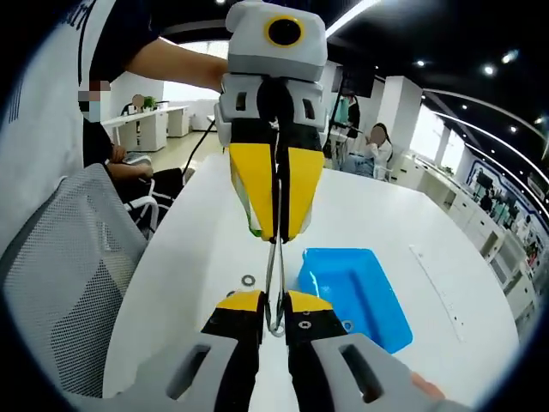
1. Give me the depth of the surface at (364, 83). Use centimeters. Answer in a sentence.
The distance from the camera to the surface at (364, 83) is 126.1 cm.
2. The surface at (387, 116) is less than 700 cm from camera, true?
Yes
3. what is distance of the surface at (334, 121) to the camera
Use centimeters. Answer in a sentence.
The surface at (334, 121) has a depth from the camera of 159.8 cm.
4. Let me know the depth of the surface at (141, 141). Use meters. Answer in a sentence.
The surface at (141, 141) sits 2.514 m from the camera.
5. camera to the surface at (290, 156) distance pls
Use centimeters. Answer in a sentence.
The depth of the surface at (290, 156) is 9.5 cm.
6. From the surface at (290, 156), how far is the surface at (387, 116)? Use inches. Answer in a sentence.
In the real scene, the surface at (290, 156) and the surface at (387, 116) are separated by 176.7 in, point to point.
